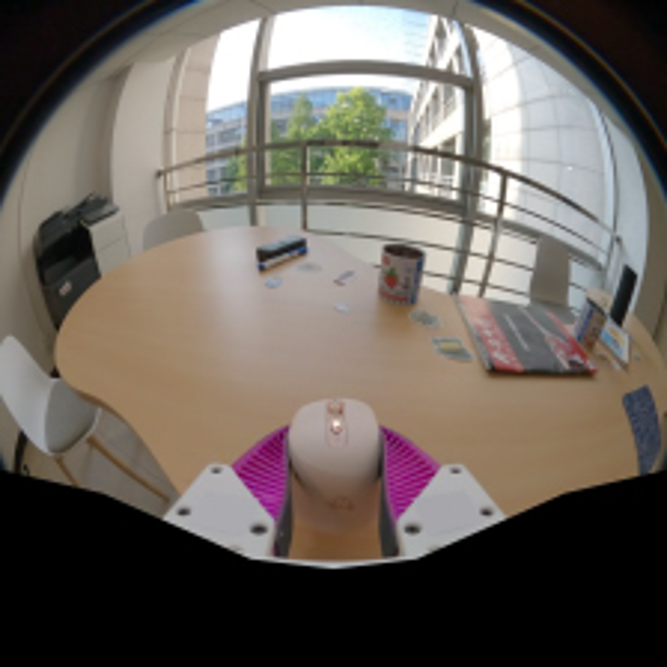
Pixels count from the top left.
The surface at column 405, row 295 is 1.6 cm above the work surface.
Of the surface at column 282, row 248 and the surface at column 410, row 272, the surface at column 282, row 248 is lower.
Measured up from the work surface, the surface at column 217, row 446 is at 0.0 cm.
